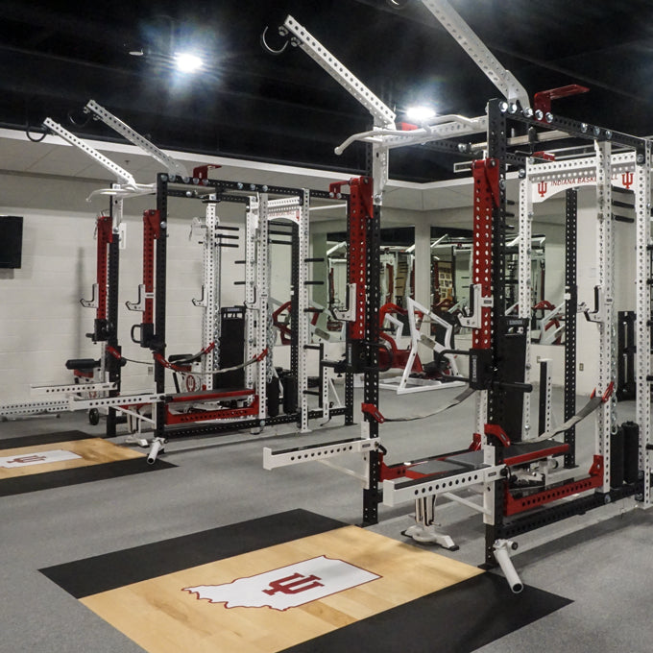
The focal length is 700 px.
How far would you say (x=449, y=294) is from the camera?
14070 mm

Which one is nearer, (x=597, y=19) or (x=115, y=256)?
(x=597, y=19)

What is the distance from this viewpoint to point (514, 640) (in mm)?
2891

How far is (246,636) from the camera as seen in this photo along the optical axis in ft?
9.57

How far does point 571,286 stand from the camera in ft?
17.0

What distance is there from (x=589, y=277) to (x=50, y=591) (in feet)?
27.2

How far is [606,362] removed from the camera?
14.2 ft

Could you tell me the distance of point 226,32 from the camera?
5477 mm

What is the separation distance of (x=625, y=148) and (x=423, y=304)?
7381 millimetres

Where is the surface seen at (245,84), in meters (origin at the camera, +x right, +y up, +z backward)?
(-0.83, 2.49, -7.23)

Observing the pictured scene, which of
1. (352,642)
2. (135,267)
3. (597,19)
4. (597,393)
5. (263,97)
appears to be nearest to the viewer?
(352,642)

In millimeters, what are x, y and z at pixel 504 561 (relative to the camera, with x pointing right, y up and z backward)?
(875, -1153, -3461)

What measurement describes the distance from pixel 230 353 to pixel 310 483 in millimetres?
2689

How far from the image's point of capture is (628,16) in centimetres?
504

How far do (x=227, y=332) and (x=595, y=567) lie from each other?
4809 mm

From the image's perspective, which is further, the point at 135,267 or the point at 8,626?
the point at 135,267

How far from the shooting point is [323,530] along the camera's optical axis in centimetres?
427

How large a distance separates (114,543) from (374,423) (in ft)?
5.47

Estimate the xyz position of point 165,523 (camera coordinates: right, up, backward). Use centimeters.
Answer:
(-101, -124, -442)

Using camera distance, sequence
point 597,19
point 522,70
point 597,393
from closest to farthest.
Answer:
point 597,393 < point 597,19 < point 522,70

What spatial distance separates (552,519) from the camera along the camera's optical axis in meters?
3.93

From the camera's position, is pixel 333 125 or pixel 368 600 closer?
pixel 368 600

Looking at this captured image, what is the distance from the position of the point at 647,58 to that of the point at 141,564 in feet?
18.5
